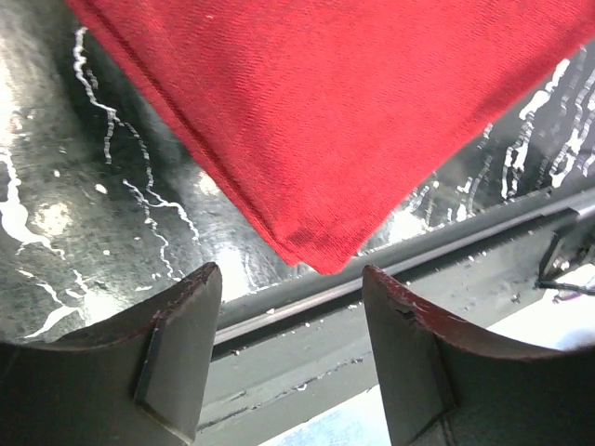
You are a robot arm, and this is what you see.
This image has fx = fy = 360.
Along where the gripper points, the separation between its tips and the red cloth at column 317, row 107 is 2.3 in.
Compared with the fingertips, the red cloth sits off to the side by 0.4 in right.
